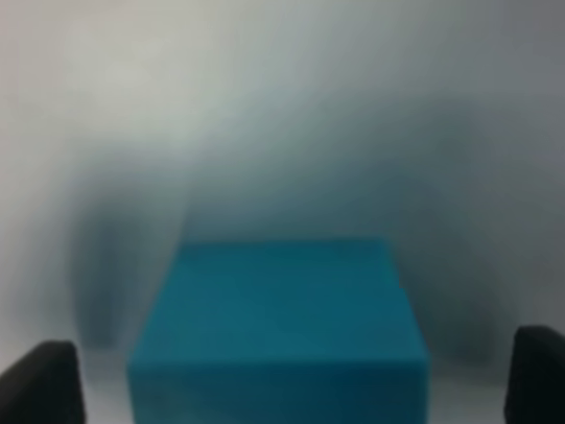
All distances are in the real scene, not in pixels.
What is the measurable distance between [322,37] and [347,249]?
1.69 inches

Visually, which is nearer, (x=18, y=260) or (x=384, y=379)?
(x=384, y=379)

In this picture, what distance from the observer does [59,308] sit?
0.464 ft

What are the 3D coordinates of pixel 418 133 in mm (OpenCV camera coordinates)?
(27, -16, 128)

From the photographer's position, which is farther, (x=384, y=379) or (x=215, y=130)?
(x=215, y=130)

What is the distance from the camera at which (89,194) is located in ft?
0.437

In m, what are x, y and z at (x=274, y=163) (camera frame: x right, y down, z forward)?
(-0.002, -0.010, 0.131)

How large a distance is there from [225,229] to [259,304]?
30 mm

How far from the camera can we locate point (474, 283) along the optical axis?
0.139 m

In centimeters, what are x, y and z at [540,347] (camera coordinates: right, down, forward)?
(4.3, 2.3, 10.8)

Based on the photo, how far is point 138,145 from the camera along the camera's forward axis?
0.130 m

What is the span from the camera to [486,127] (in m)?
0.128

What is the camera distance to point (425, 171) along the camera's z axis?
0.131 meters

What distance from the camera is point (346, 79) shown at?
125mm

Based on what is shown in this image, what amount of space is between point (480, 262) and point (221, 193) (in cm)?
5.7

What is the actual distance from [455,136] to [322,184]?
0.028 meters

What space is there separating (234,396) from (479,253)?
6.7cm

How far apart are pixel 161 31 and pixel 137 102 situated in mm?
15

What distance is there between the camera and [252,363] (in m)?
0.093

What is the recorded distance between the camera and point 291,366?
0.305 ft

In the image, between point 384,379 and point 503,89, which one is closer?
point 384,379
